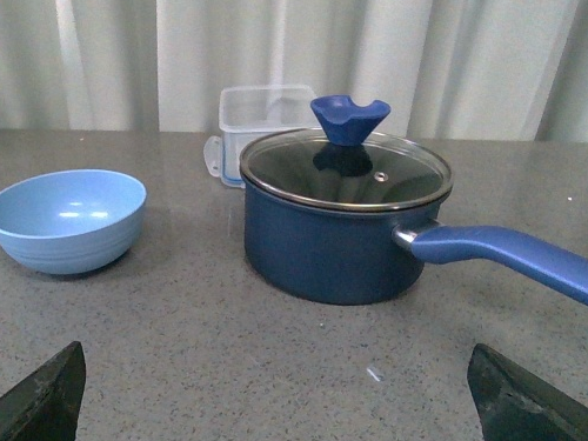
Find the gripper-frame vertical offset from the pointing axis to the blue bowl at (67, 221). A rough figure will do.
Down: 0.13 m.
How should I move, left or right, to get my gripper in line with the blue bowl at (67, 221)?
Left.
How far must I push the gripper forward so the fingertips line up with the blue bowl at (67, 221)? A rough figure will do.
0.33 m.
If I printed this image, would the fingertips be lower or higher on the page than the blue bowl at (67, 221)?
Lower.
